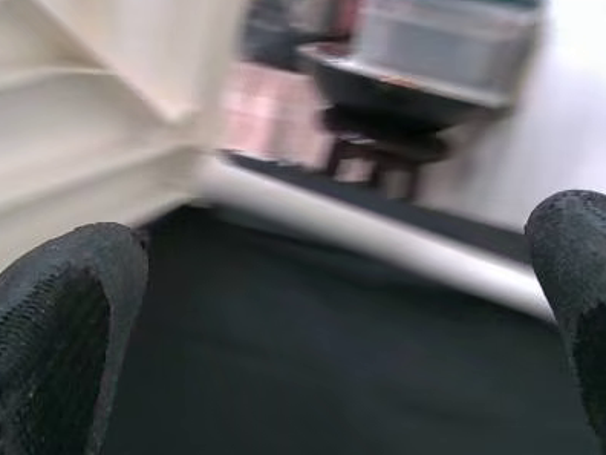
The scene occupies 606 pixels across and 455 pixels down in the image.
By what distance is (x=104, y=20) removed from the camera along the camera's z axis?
38.8cm

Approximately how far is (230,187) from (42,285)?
53.3 centimetres

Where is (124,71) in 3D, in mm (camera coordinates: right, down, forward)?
(-129, -112, 434)

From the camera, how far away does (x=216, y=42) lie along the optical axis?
0.54m

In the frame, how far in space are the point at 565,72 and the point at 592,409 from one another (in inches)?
37.24

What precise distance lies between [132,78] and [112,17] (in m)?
0.06

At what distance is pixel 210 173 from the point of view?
0.61 metres

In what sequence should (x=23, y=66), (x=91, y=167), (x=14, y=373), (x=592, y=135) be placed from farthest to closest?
1. (x=592, y=135)
2. (x=91, y=167)
3. (x=23, y=66)
4. (x=14, y=373)

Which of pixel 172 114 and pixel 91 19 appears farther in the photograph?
pixel 172 114

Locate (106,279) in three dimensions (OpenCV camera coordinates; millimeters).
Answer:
(-26, 7, 81)

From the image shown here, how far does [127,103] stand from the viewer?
47.1 cm

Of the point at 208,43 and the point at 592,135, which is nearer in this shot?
the point at 208,43

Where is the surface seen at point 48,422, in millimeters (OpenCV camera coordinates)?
(-28, 21, 70)

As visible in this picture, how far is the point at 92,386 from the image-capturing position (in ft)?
0.26

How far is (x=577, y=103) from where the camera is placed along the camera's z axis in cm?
87.7

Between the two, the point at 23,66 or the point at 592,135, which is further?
the point at 592,135

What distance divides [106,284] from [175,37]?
1.484 ft

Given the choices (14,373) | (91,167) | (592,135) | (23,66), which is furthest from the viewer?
(592,135)

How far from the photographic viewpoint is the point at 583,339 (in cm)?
8.5

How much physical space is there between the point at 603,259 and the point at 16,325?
0.232 ft

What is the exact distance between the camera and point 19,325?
0.07 metres

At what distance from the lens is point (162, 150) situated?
55.2 centimetres

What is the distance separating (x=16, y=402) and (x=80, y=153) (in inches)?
17.13
